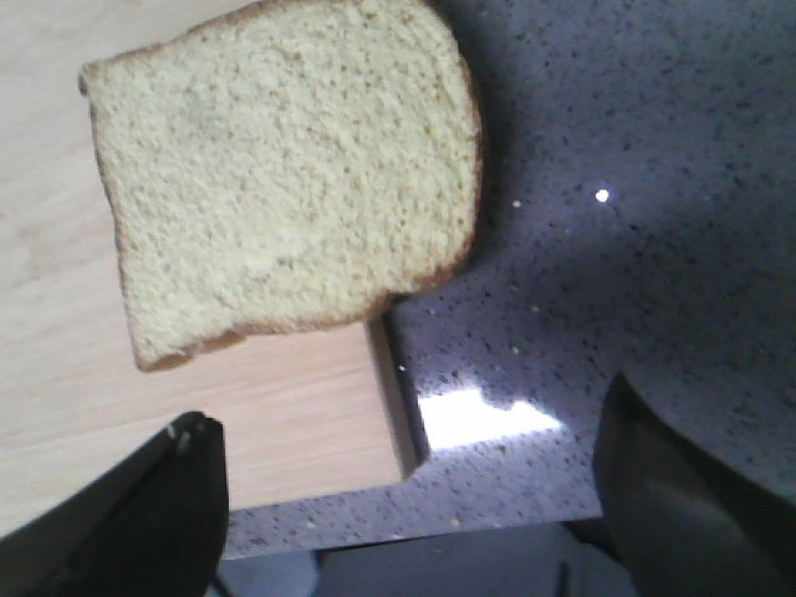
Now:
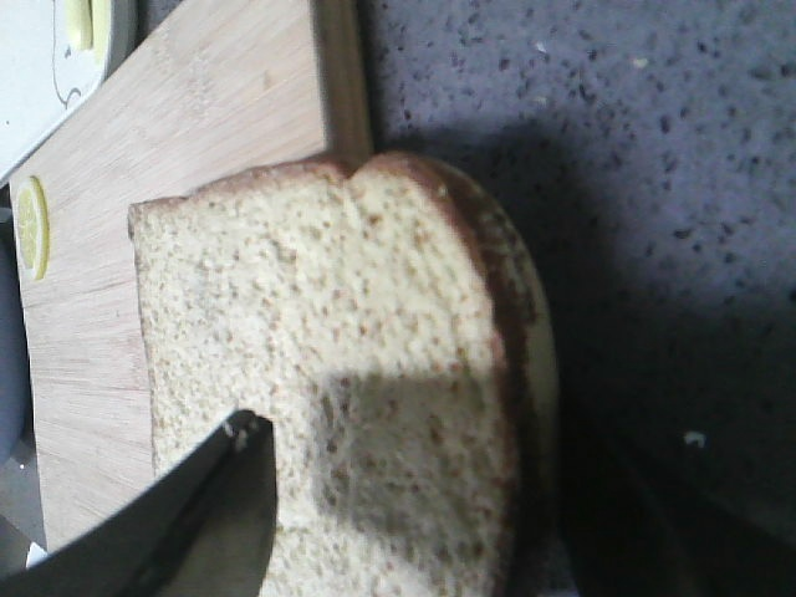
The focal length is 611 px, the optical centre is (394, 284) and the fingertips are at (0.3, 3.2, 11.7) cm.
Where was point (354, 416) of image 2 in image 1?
[366, 141]
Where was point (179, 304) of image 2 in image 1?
[159, 130]
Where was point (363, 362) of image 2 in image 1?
[370, 104]
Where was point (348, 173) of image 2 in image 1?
out of view
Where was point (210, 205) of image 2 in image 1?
[203, 39]
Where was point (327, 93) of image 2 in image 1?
out of view
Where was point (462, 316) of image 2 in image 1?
[438, 56]
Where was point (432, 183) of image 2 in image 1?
out of view
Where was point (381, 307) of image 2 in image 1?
[381, 66]
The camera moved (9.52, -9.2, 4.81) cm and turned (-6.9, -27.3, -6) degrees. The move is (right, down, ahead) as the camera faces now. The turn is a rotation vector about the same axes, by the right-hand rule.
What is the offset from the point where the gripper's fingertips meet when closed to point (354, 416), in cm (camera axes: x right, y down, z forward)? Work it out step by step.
Same point in image 1: (366, 141)
Lens distortion: small
Corrected for the turn = (366, 141) rotated by (6.9, 27.3, 6) degrees = (703, 54)
Parallax in y = 54 - 416 = -362 px
Pixels from centre = 54 - 284 = -230 px
Depth = (focal length * move down - pixels from centre * move ahead) / parallax = (611 * (-9.2) - (-230) * 4.81) / (-362) = (-5621.2 - (-1106.3)) / (-362) = -4514.9 / (-362) = 12.5 cm
Right of the camera = (x - centre x) * depth / focal length = (354 - 394) * 12.5 / 611 = -0.8 cm
Down from the camera = (y - centre y) * depth / focal length = (416 - 284) * 12.5 / 611 = 2.7 cm
Offset = (right, down, depth) - fingertips = (-0.8, 2.7, 12.5) - (0.3, 3.2, 11.7) = (-1.1, -0.5, 0.8) cm
Is that point where the fingertips would close? maybe
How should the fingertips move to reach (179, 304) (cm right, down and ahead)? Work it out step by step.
Same point in image 1: (159, 130)
Lens distortion: small
Corrected for the turn = (159, 130) rotated by (6.9, 27.3, 6) degrees = (479, 51)
Parallax in x = 479 - 179 = 300 px
Pixels from centre = 479 - 394 = 85 px
Depth = (focal length * move right - pixels from centre * move ahead) / parallax = (611 * 9.52 - 85 * 4.81) / 300 = (5816.72 - 408.85) / 300 = 5407.87 / 300 = 18.0 cm
Right of the camera = (x - centre x) * depth / focal length = (179 - 394) * 18.0 / 611 = -6.3 cm
Down from the camera = (y - centre y) * depth / focal length = (304 - 284) * 18.0 / 611 = 0.6 cm
Offset = (right, down, depth) - fingertips = (-6.3, 0.6, 18.0) - (0.3, 3.2, 11.7) = (-6.6, -2.6, 6.3) cm
Is that point where the fingertips would close? no
